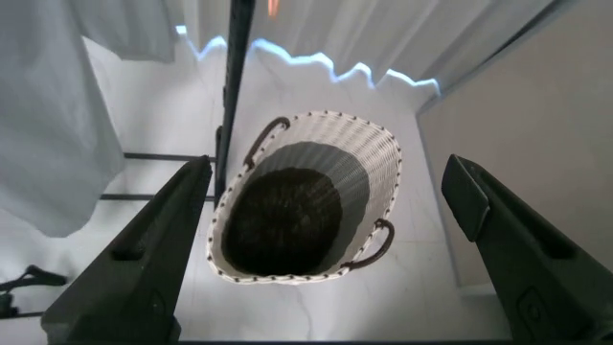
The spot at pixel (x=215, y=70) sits 1251 mm from the camera.
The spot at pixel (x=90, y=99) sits 575 mm from the camera.
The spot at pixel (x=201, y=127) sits 1136 mm from the camera.
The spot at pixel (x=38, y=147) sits 519 mm from the camera.
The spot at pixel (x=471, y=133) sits 1202 mm from the camera.
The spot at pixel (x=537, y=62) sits 996 mm from the camera.
